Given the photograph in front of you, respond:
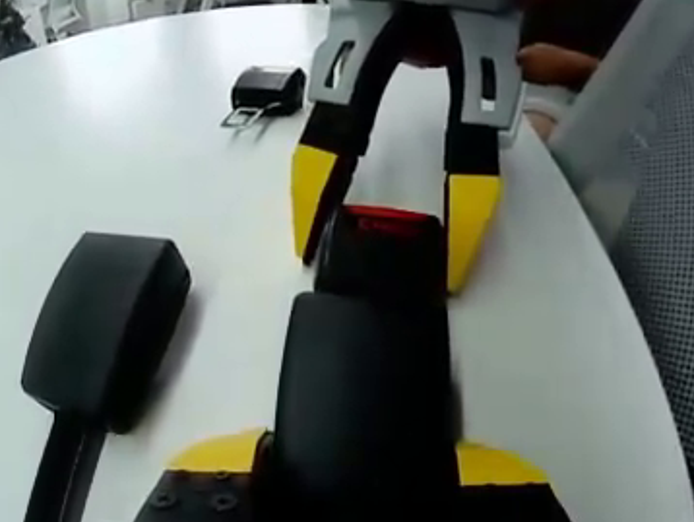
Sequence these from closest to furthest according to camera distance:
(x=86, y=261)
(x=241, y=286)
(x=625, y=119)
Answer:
(x=86, y=261) < (x=241, y=286) < (x=625, y=119)

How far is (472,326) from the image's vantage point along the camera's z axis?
0.525 feet

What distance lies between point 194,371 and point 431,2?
18.9cm

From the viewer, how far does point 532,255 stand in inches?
7.46

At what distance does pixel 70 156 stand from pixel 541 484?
340 mm

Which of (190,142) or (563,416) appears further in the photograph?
(190,142)

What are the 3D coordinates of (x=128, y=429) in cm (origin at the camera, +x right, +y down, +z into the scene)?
(-7.8, 6.1, 12.3)

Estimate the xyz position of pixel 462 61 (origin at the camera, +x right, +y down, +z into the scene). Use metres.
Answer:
(0.052, -0.090, 0.164)

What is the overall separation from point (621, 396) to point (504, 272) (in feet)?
0.258

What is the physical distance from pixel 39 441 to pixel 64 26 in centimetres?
461.3

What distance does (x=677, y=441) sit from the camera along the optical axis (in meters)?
0.115

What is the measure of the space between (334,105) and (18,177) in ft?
0.854

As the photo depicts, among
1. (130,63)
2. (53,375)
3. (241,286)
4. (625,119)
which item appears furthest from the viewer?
(130,63)

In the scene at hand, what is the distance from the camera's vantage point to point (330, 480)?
0.092 m

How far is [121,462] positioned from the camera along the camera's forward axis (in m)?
0.115

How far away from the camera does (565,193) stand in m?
0.228

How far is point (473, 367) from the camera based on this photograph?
0.147 meters

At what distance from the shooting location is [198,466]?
0.277 ft

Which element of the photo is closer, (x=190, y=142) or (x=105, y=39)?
(x=190, y=142)

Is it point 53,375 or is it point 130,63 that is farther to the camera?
point 130,63

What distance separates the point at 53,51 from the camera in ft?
1.776

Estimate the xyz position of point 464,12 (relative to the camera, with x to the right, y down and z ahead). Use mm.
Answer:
(55, -116, 161)

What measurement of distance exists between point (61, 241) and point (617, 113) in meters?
0.363
